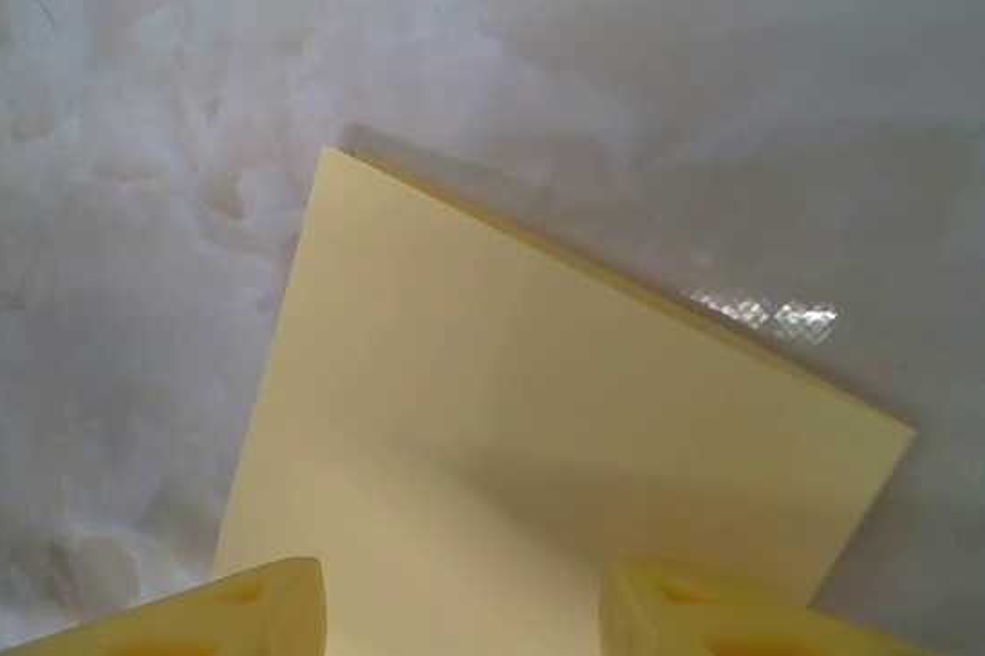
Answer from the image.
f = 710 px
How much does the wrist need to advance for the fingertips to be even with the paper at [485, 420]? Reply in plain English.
Along the tool axis, the paper at [485, 420] sits beyond the tool tip by 2.9 centimetres.
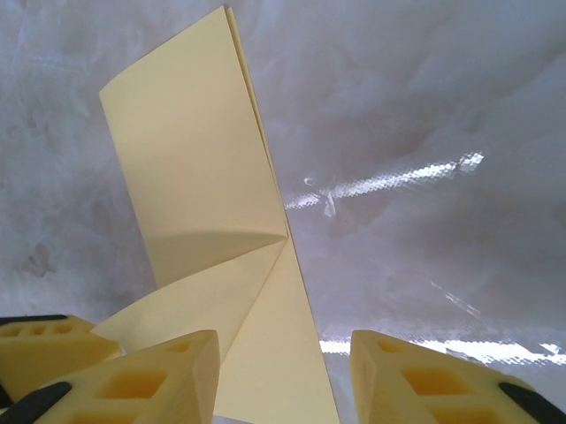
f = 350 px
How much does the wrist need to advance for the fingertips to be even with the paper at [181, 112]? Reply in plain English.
Along the tool axis, the paper at [181, 112] sits beyond the tool tip by 10.5 centimetres.
